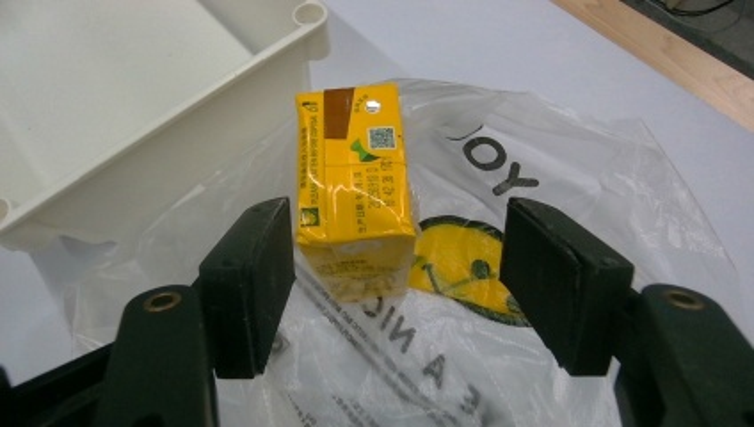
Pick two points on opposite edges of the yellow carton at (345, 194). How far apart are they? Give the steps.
True span ~ 3.8 cm
Endpoints: (299, 199), (408, 188)
Span in the image = sqrt((408 - 299)**2 + (199 - 188)**2) = 110 px
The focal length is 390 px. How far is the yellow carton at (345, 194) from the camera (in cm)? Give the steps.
Depth = focal length * true span / span in the image = 390 * 3.8 / 110 = 13.5 cm
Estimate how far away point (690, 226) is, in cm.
19.0
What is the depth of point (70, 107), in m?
0.280
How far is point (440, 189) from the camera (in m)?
0.250
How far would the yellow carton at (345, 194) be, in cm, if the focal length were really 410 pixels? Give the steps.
Depth = focal length * true span / span in the image = 410 * 3.8 / 110 = 14.2 cm
